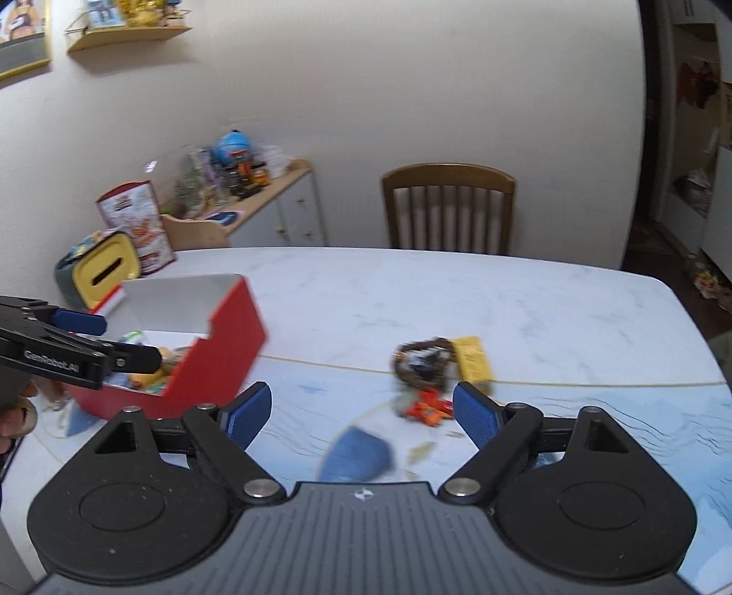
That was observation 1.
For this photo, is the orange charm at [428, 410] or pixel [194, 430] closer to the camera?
Of the orange charm at [428, 410] and pixel [194, 430], the camera is closer to pixel [194, 430].
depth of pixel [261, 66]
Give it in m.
Pixel [261, 66] is at a depth of 1.014m.
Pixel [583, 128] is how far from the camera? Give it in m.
The photo places pixel [583, 128] at a depth of 0.879m.
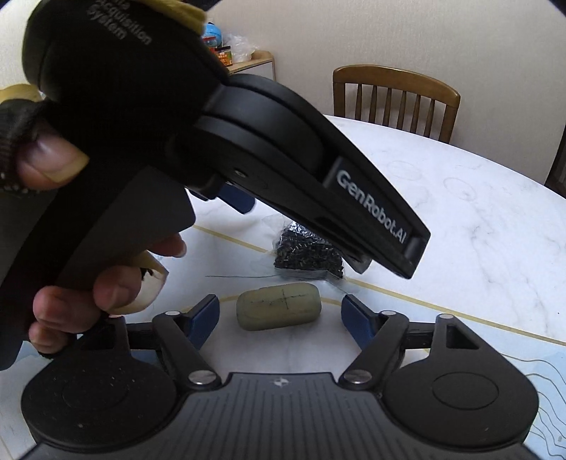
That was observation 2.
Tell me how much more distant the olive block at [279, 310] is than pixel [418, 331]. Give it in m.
Relative to pixel [418, 331], the olive block at [279, 310] is further back by 0.070m.
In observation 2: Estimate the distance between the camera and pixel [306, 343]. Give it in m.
Seen from the camera, pixel [306, 343] lies at a depth of 0.149m.
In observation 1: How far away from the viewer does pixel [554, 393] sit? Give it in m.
The camera sees pixel [554, 393] at a depth of 0.343m.
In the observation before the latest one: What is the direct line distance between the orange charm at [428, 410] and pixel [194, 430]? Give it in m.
Pixel [194, 430] lies at a distance from the orange charm at [428, 410] of about 0.291m.
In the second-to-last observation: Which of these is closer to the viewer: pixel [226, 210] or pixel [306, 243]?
Checking pixel [226, 210] against pixel [306, 243], the one with less depth is pixel [226, 210].
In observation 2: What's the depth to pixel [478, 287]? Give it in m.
The depth of pixel [478, 287] is 0.162m.
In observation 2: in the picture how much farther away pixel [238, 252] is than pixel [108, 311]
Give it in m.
The depth of pixel [238, 252] exceeds that of pixel [108, 311] by 0.126m.
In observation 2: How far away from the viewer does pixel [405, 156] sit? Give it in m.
The distance from the camera to pixel [405, 156] comes out to 0.304m.
